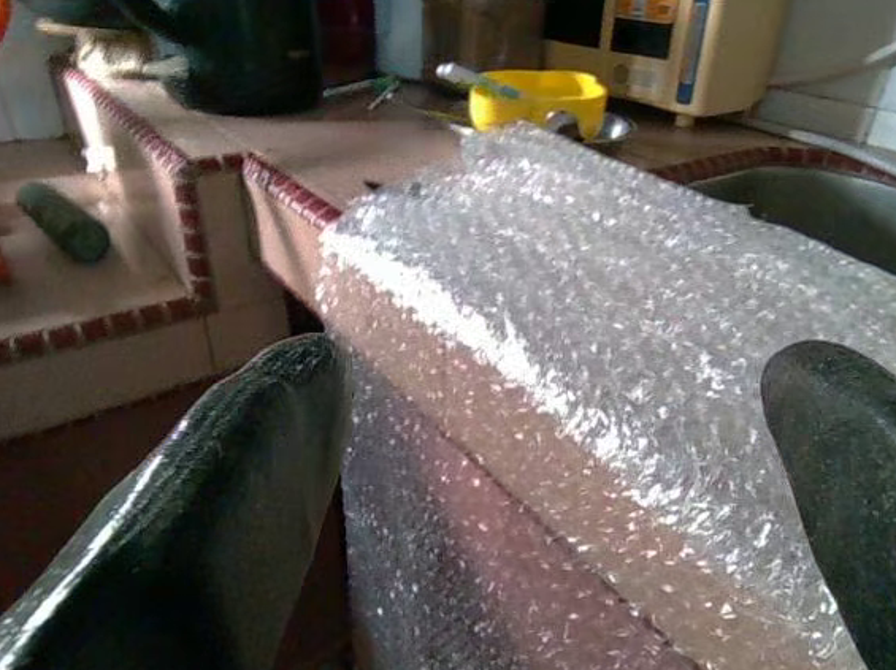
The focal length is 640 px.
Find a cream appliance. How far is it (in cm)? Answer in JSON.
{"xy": [674, 30], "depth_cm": 60.0}
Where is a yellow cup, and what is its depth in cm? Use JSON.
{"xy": [570, 83], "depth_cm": 54.3}
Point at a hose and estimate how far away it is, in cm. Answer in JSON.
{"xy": [893, 51], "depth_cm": 61.0}
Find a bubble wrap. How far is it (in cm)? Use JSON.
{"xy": [584, 315], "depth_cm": 26.4}
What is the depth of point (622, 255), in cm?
29.9
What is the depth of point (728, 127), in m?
0.667
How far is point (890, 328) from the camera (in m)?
0.245
